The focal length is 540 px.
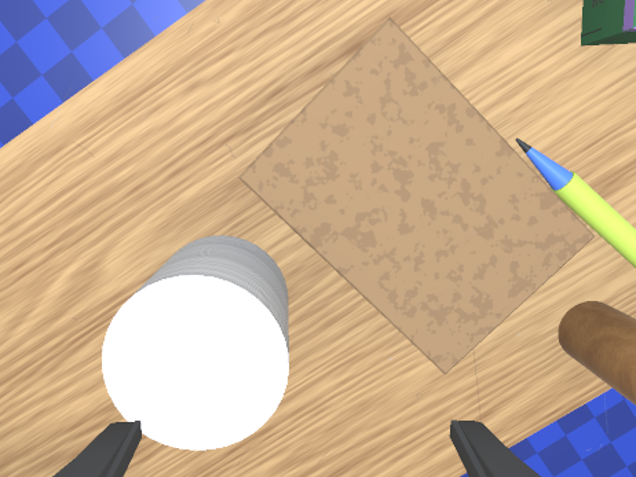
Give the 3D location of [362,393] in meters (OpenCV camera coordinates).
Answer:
(0.018, 0.063, 0.217)

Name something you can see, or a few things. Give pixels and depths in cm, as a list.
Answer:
- cylinder [201,345]: 14.5 cm
- pen [635,248]: 20.3 cm
- box [416,198]: 17.4 cm

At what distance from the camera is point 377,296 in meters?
0.18

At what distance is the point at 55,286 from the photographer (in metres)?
0.20

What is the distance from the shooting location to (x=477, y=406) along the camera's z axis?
0.22m

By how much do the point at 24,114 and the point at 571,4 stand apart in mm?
200

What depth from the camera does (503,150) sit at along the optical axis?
17.3cm

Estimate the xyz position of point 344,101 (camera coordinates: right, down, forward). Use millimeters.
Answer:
(8, -42, 168)

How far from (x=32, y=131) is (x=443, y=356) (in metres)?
0.17

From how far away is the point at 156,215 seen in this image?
0.657 feet

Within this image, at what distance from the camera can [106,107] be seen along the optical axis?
7.57 inches

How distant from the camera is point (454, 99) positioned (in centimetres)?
17.0

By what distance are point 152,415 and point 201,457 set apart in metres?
0.08

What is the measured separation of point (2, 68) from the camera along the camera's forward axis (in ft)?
0.62

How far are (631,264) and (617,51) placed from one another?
0.261ft
